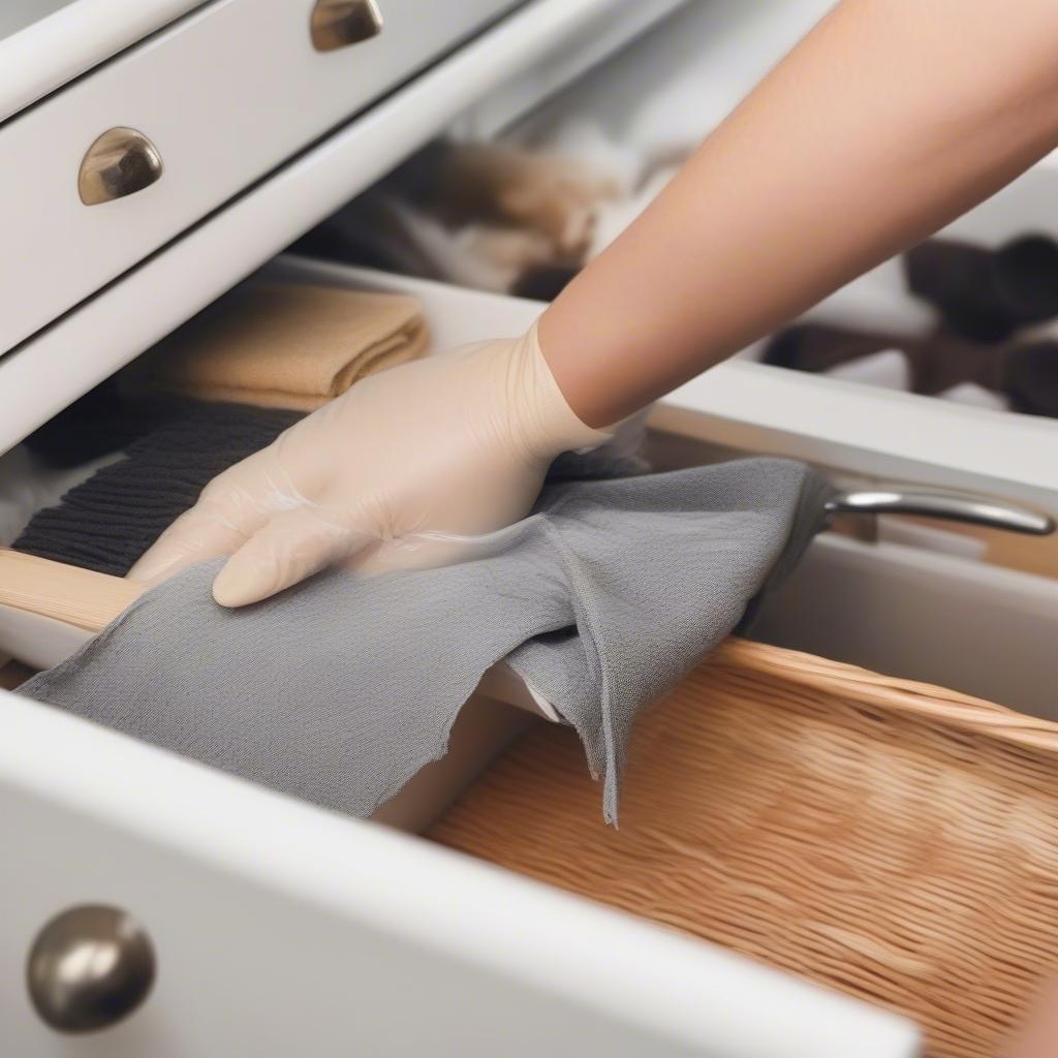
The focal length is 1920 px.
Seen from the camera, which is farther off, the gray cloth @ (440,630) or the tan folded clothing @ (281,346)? the tan folded clothing
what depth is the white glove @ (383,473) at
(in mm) 743 millimeters
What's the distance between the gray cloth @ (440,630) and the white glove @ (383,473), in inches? 4.0 inches
